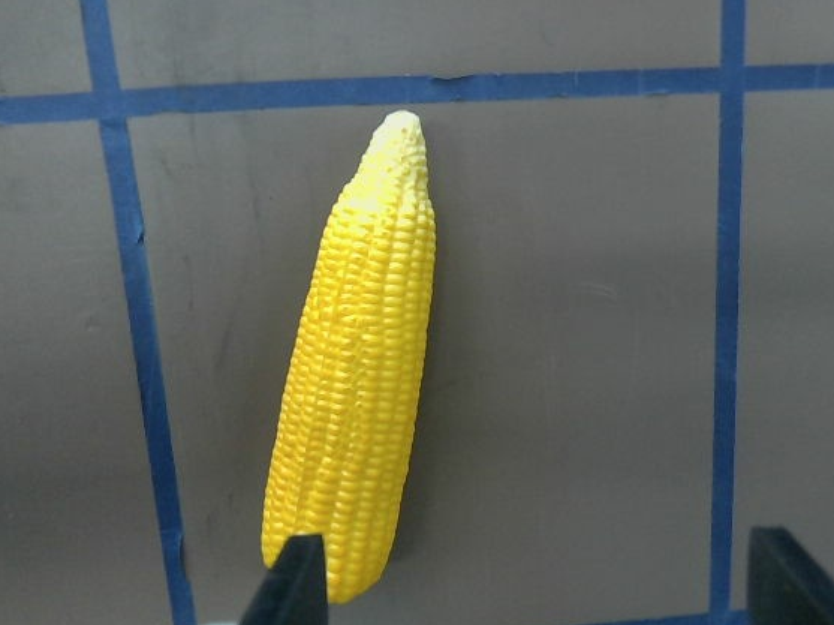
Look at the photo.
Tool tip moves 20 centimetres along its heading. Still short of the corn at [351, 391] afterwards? no
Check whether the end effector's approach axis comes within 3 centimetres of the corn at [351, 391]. no
